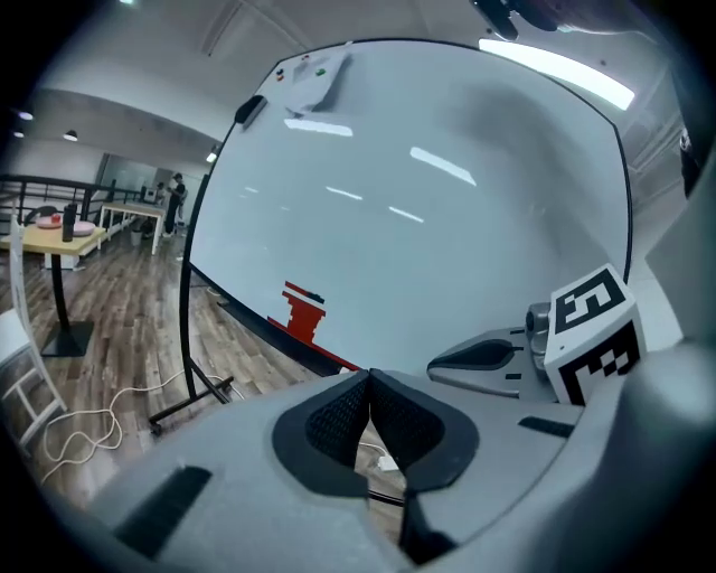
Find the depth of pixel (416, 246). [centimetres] 25.4 cm.
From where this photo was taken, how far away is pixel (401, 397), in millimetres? 75 mm.
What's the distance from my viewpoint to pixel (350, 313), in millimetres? 289 mm.
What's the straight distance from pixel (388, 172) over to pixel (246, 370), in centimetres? 147.8 cm.
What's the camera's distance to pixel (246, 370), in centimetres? 104.9 cm.
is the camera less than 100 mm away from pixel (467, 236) No.
